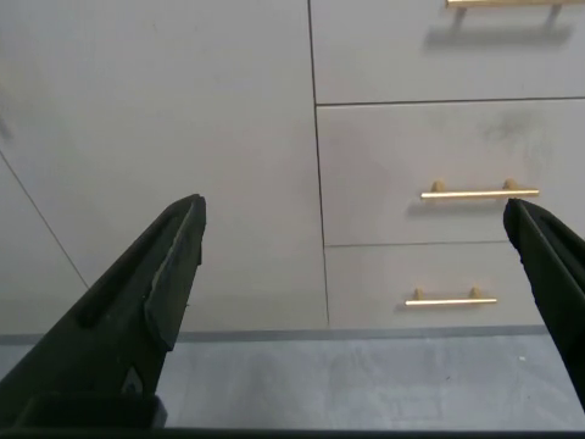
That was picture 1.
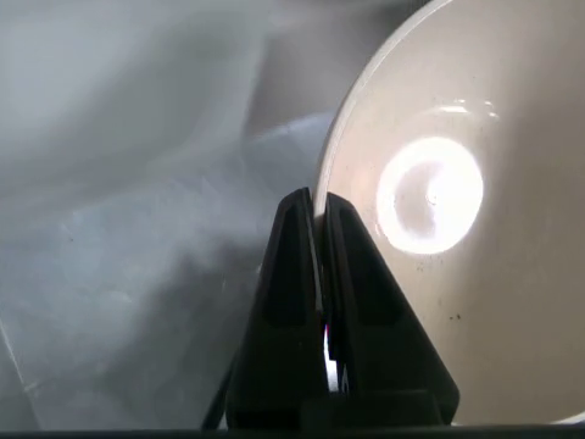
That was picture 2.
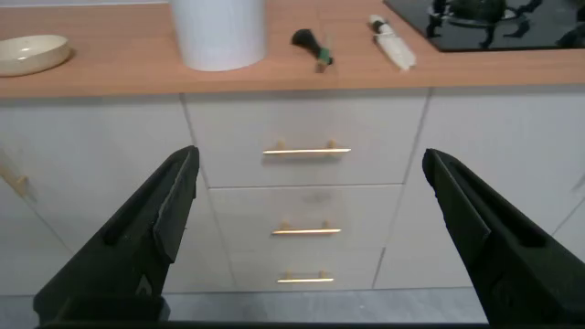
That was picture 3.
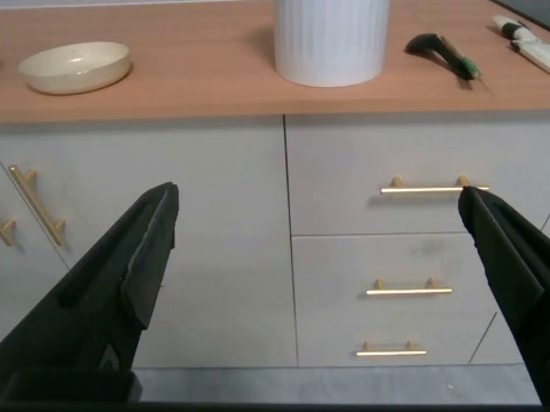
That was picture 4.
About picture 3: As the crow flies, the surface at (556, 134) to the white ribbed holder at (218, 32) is 22.3 inches.
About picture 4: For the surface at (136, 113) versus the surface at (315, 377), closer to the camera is the surface at (136, 113).
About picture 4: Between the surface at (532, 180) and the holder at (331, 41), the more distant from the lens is the surface at (532, 180).
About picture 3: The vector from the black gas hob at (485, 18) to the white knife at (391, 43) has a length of 9.0 inches.
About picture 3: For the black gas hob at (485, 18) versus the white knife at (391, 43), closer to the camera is the white knife.
